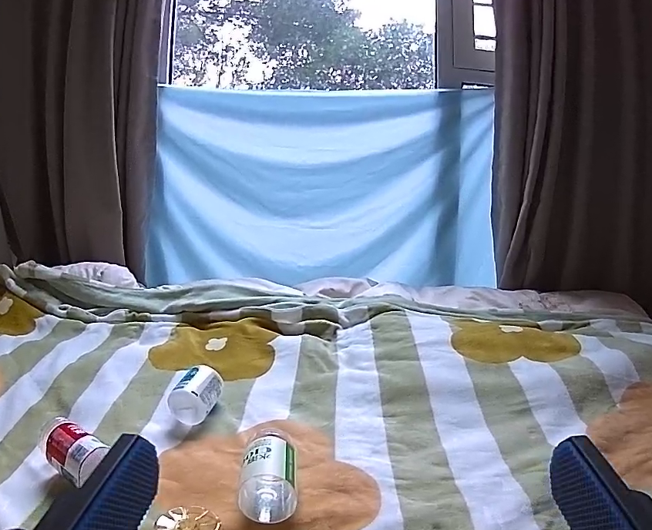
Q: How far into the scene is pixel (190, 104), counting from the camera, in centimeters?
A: Around 139.6 cm.
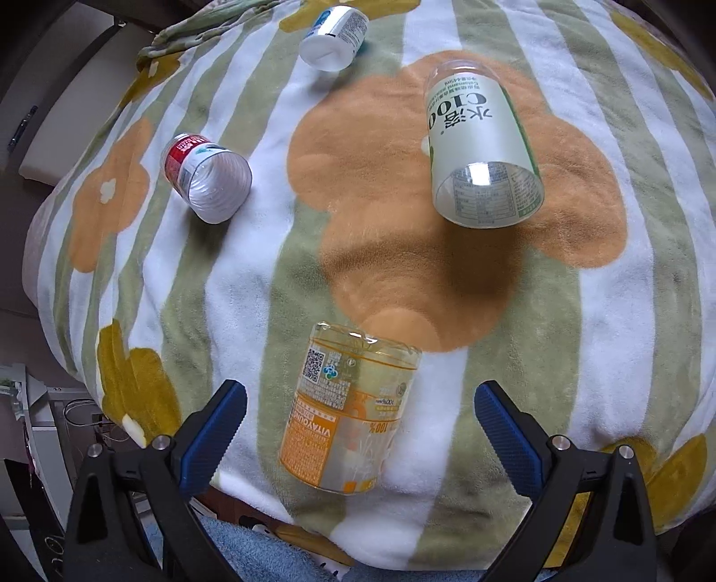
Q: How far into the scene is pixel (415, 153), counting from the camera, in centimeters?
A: Around 17.6 cm.
